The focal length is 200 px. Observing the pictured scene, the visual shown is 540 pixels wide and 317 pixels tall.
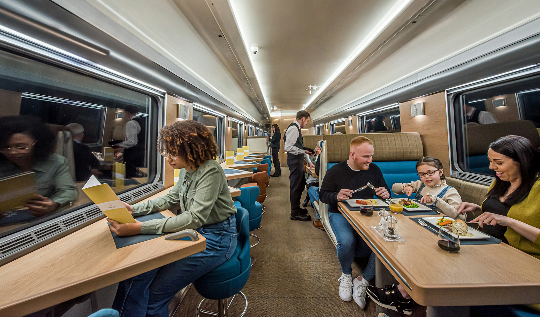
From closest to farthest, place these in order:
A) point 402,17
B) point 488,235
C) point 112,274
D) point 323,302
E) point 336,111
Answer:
point 112,274 < point 488,235 < point 323,302 < point 402,17 < point 336,111

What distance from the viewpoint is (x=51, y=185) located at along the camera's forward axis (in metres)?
1.35

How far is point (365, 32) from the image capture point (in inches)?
133

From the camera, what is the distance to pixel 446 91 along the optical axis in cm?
280

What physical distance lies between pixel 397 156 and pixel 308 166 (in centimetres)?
162

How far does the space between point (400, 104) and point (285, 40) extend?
250 centimetres

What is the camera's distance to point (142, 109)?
7.85 feet

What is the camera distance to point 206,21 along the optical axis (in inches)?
111

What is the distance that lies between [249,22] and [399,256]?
3562 mm

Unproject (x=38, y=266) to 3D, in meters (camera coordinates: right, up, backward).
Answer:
(-1.11, -0.52, -0.94)

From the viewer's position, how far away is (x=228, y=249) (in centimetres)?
137

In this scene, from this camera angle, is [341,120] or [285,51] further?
[341,120]

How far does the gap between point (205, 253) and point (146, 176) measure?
5.84ft

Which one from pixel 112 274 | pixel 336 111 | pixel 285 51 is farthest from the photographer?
pixel 336 111

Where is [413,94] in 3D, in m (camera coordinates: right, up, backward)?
(2.38, 1.05, -3.25)

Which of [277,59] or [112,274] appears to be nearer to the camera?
[112,274]

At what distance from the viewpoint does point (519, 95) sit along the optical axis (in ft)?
6.83

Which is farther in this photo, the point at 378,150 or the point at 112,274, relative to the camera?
the point at 378,150

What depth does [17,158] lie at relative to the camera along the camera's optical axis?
114 centimetres

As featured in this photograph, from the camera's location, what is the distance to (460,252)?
1.04 metres

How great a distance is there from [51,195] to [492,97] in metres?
4.40

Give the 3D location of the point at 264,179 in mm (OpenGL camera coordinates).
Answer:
(-99, -343, -3230)

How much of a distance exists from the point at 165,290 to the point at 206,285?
0.79 feet
